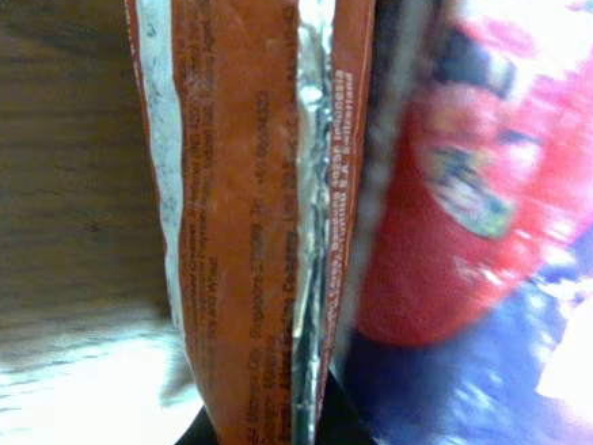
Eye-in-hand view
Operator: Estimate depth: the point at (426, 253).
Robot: 7.2 centimeters
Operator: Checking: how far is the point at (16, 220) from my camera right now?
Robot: 8.6 centimeters
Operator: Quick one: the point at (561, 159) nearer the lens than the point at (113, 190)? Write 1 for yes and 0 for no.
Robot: 1
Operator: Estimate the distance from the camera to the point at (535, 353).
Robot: 7.6 centimeters
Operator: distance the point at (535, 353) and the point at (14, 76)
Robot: 10.6 centimeters
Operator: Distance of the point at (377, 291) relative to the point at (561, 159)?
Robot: 3.4 centimeters
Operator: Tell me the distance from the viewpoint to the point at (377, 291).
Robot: 7.7 centimeters
